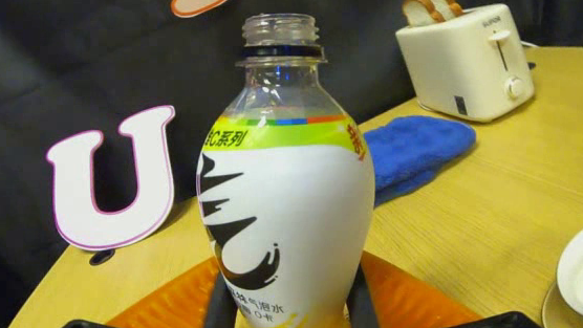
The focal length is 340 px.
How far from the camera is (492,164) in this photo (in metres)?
0.343

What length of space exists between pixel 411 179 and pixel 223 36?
0.461 m

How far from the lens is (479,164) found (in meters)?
0.356

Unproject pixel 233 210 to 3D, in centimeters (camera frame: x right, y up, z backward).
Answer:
(-1.6, -1.5, -9.2)

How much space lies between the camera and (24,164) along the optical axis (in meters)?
0.555

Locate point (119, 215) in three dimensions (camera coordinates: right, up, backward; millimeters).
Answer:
(-305, -115, -540)

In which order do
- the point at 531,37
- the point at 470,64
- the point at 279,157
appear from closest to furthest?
the point at 279,157 → the point at 470,64 → the point at 531,37

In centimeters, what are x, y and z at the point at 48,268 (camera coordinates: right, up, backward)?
(-56.8, -31.6, -61.5)

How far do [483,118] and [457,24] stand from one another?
0.156m

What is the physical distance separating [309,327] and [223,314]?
0.103ft

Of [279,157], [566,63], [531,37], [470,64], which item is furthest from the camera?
[531,37]

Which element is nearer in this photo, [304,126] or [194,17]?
[304,126]

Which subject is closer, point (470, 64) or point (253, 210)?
point (253, 210)

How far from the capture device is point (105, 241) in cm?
51.6

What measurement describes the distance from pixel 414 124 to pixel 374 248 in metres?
0.235

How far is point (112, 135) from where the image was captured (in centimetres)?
60.6

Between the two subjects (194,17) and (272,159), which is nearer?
(272,159)

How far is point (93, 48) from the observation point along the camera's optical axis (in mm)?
537

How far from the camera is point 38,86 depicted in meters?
0.526

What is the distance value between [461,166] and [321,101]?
0.338 meters

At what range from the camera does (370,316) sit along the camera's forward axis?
92 millimetres

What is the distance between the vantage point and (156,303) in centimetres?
9.8

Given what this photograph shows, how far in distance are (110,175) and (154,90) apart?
0.736ft
